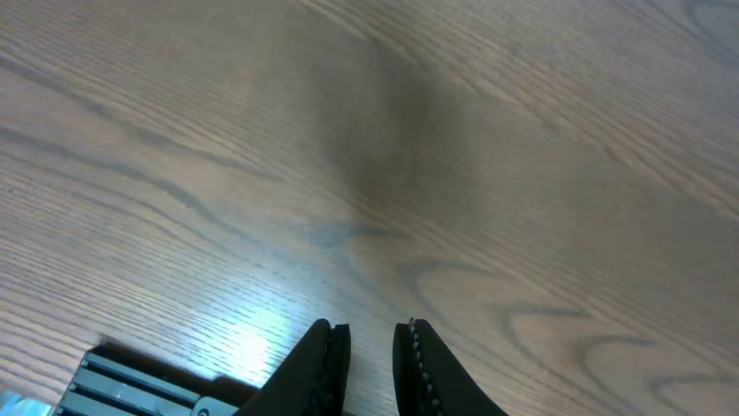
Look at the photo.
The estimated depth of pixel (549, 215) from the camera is 16.4 in.
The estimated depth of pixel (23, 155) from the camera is 13.7 in.
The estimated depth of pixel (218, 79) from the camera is 15.1 in.
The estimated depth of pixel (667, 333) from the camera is 16.5 in.
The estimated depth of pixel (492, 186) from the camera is 16.2 in.
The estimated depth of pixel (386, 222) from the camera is 15.3 in.
